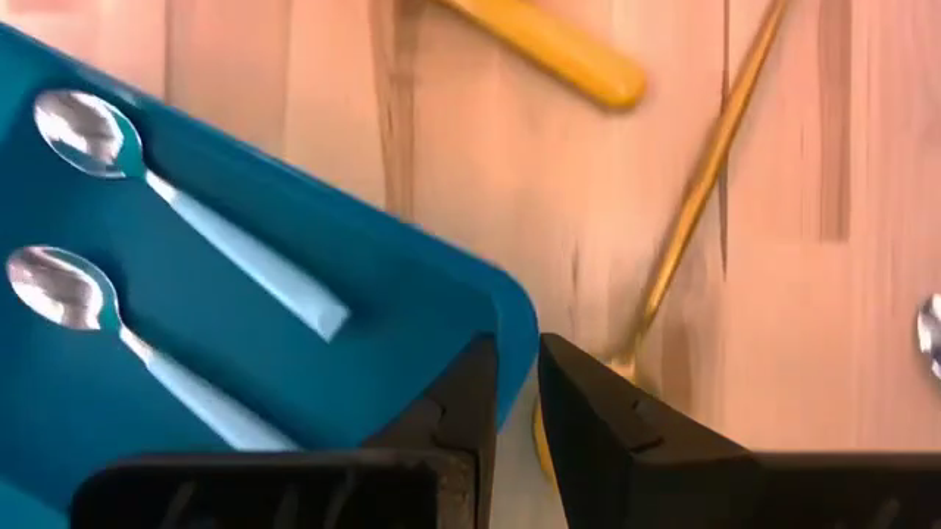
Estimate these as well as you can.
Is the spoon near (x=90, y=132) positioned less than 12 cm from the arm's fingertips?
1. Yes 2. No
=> 2.
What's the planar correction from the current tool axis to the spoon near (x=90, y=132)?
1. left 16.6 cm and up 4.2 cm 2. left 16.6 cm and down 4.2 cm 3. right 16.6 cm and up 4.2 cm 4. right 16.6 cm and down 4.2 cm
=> 1.
